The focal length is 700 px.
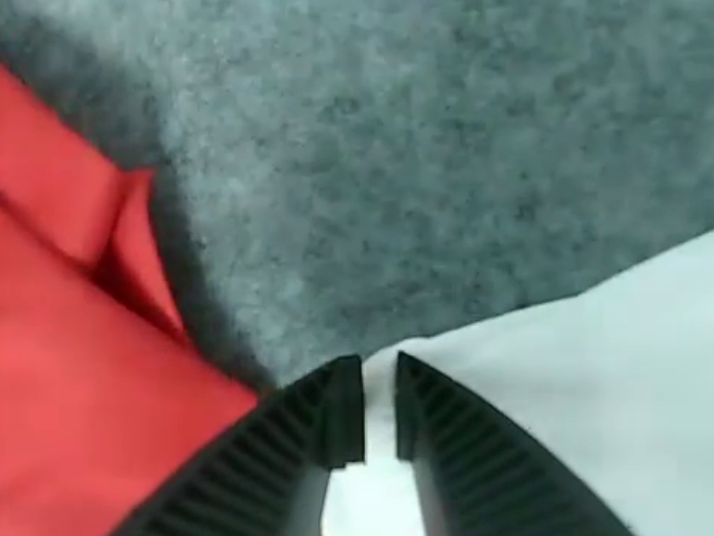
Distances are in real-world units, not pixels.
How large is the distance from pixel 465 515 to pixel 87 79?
0.357 feet

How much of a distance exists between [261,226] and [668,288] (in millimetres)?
78

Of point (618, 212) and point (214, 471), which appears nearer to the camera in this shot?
point (214, 471)

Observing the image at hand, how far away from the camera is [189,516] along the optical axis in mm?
91

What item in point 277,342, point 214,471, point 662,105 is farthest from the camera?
point 277,342

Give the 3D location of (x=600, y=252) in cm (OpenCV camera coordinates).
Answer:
(4.5, -0.3, 12.7)

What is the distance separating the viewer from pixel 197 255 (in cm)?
14.2

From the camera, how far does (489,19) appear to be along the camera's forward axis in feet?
0.408

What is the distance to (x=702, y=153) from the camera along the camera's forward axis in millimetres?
121

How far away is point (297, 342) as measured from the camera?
14.1cm

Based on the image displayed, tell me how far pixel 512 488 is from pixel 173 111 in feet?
0.309

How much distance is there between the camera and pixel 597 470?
0.428 ft

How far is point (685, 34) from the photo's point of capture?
0.388 ft

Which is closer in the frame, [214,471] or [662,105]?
[214,471]

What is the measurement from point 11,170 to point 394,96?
0.223 ft

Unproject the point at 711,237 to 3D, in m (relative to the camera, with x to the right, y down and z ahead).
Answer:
(0.064, -0.006, 0.122)

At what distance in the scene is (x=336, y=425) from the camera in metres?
0.118

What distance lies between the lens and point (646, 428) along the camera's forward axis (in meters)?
0.128

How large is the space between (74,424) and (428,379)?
6.2cm

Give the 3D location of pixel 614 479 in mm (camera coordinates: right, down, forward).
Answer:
(49, 40, 130)

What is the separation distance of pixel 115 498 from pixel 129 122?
7.1cm

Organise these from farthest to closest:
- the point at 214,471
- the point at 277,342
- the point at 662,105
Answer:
the point at 277,342
the point at 662,105
the point at 214,471
